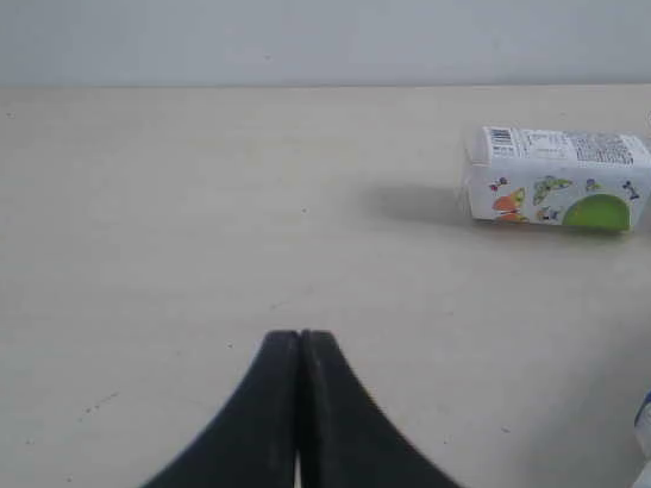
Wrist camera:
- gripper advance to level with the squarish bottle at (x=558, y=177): 28.9 cm
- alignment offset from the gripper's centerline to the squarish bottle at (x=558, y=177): Right 17.7 cm, down 4.5 cm
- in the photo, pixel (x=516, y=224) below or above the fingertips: Above
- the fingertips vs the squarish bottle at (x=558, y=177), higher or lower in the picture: Lower
